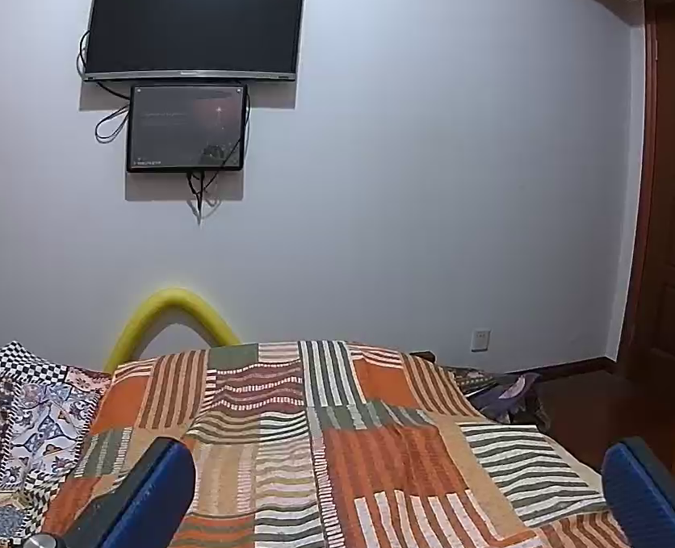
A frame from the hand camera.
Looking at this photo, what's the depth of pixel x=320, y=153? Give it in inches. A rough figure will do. 68 in
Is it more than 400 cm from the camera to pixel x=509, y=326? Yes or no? No
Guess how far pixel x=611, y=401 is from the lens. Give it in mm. 2037 mm
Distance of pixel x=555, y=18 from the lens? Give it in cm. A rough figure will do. 190 cm
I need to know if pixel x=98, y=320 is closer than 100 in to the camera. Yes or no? Yes
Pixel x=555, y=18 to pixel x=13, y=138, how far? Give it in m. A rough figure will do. 2.25 m
